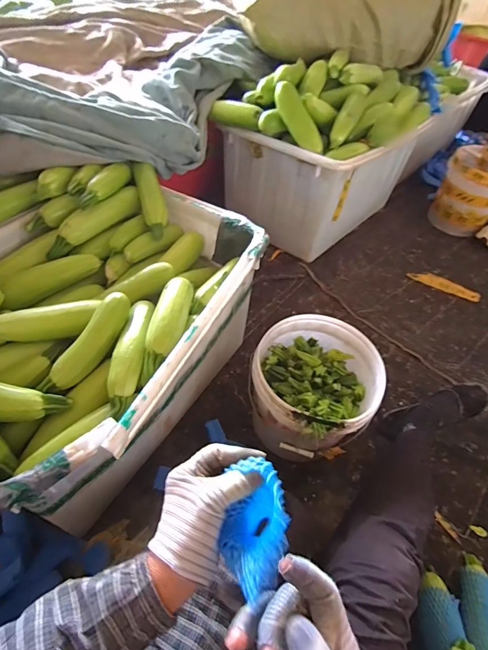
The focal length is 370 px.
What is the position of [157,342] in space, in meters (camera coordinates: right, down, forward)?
(-0.142, 0.030, 0.590)

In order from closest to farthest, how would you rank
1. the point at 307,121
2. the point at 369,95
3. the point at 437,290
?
1. the point at 307,121
2. the point at 369,95
3. the point at 437,290

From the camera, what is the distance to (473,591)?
26.26 inches

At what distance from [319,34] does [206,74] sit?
0.369 meters

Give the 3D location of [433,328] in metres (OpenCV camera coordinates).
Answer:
(0.581, 0.013, 1.150)

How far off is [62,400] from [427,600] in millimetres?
717

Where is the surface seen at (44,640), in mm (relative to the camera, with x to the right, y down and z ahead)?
(-162, 256, 277)

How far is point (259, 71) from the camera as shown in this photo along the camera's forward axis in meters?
1.262

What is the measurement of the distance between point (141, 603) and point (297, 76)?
123.5 cm

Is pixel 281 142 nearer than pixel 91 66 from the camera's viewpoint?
Yes

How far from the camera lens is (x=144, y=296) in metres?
0.719

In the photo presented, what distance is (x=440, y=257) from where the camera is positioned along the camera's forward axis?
1418 millimetres

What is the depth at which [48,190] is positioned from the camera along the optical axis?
0.769 meters

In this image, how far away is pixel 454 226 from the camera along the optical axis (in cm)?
150.0

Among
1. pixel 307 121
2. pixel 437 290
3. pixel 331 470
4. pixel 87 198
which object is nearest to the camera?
pixel 87 198

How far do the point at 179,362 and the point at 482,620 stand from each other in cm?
69.8

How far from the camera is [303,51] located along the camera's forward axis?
1193 mm

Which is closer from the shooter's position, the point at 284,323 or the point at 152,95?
the point at 284,323

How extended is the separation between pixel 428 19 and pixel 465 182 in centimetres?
53.6

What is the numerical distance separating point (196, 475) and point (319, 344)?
52.5cm

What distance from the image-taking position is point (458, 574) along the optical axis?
0.715 meters

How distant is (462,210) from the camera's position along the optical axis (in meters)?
1.458

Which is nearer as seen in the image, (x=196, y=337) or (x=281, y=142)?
(x=196, y=337)
